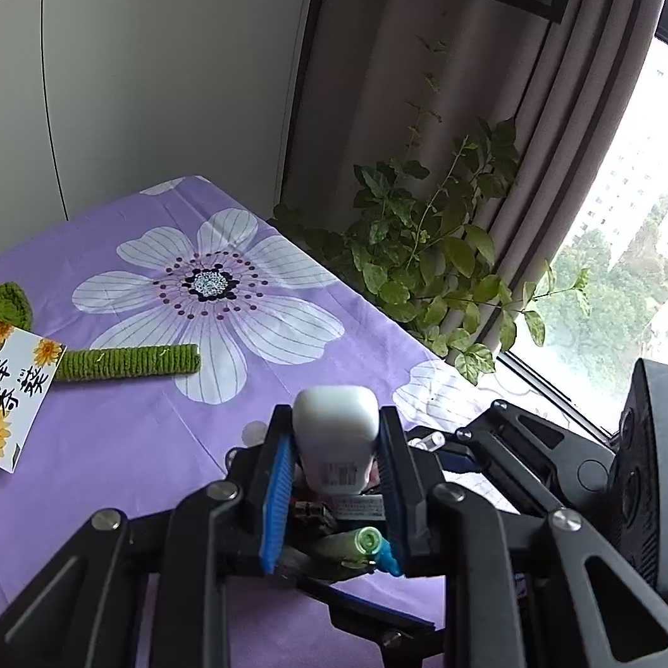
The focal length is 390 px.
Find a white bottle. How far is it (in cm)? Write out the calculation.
Pixel: (336, 422)
Edge pixels: (296, 440), (375, 440)
Size in the image = 375 - 296 = 79 px
True size ≈ 2.3 cm
Depth = focal length * true size / size in the image = 390 * 2.3 / 79 = 11.4 cm
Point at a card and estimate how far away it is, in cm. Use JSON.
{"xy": [13, 365], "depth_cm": 21.5}
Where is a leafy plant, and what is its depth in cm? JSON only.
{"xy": [414, 253], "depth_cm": 63.2}
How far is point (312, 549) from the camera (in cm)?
12.9
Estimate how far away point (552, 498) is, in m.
0.14
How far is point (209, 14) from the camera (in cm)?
49.2
